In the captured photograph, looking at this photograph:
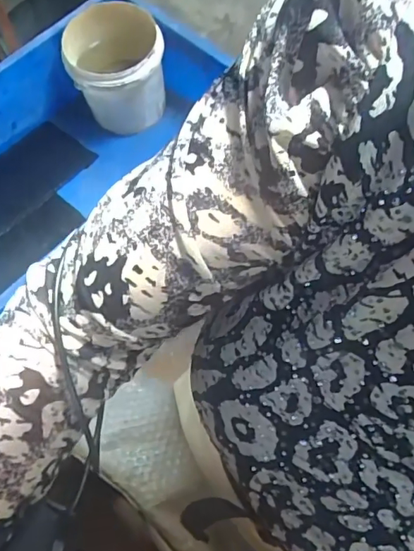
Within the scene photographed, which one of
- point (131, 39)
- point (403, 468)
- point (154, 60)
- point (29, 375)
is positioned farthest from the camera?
point (131, 39)

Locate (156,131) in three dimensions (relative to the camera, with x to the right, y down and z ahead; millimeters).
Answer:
(-93, -267, 933)

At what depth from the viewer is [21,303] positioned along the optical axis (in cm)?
27.1

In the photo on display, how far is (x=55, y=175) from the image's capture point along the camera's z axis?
90.1 cm

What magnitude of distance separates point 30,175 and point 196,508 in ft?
2.258

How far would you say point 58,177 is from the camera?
0.901 metres

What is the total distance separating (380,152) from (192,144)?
82 millimetres

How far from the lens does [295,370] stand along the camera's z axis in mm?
242

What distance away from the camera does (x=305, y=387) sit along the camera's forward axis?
0.793 feet

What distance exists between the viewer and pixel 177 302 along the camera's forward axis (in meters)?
0.246

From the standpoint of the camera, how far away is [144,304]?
0.246m

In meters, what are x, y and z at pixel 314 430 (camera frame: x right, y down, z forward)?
(0.054, 0.078, 0.246)

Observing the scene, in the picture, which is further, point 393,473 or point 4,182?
point 4,182

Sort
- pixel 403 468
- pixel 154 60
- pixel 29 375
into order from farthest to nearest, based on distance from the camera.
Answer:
pixel 154 60 > pixel 29 375 > pixel 403 468

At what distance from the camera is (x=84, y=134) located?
0.950 m

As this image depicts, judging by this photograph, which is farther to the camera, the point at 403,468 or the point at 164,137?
the point at 164,137

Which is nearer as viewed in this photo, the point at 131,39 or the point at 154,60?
the point at 154,60

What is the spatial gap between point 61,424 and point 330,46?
23.3 cm

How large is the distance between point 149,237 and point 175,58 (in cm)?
69.6

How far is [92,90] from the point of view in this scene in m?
0.813

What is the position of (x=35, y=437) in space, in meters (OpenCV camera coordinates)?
(-0.094, 0.089, 0.271)

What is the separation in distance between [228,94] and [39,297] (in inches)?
5.57

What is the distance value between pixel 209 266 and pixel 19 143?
31.25 inches
